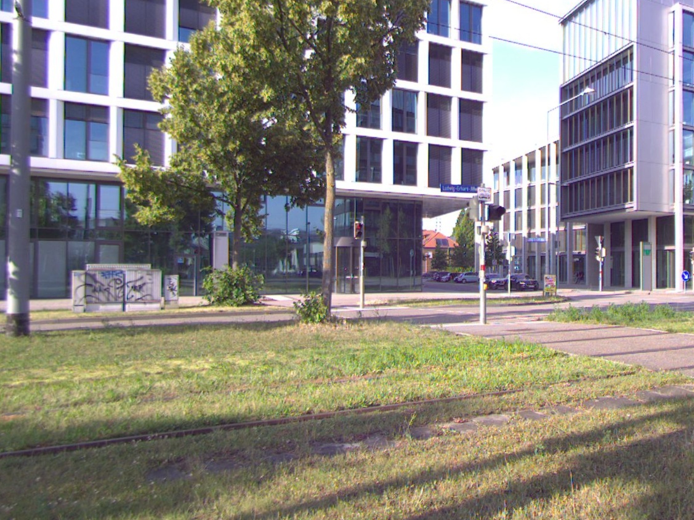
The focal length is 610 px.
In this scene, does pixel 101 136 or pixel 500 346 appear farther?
pixel 101 136

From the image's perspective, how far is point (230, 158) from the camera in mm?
23793

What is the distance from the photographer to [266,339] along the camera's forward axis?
1130cm

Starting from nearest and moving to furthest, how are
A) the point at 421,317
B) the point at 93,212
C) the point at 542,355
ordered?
the point at 542,355 → the point at 421,317 → the point at 93,212

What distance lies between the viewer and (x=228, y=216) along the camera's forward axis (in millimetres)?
26838

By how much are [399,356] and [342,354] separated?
834mm

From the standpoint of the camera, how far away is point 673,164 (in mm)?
50188

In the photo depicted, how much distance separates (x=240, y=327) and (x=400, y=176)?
29.3 meters

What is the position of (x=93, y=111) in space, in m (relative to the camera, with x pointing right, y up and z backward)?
(-13.22, 7.60, -34.64)

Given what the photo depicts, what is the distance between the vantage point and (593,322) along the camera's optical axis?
1322 cm

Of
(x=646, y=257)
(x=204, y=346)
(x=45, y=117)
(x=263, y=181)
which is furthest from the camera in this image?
(x=646, y=257)

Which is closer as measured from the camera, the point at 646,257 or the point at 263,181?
the point at 263,181

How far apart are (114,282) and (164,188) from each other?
12.3ft

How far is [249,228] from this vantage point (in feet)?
87.9

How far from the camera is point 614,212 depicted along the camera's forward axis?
57641 millimetres

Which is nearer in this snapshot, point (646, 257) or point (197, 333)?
point (197, 333)

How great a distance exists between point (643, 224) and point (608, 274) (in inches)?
391

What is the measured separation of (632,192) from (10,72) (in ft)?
159

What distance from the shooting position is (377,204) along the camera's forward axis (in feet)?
139

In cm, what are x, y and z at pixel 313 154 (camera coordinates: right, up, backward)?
(-119, 377, -2301)

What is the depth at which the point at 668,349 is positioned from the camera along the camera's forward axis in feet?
28.6

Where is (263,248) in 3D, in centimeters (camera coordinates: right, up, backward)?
(-514, 68, -3963)

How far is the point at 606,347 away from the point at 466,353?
2442mm
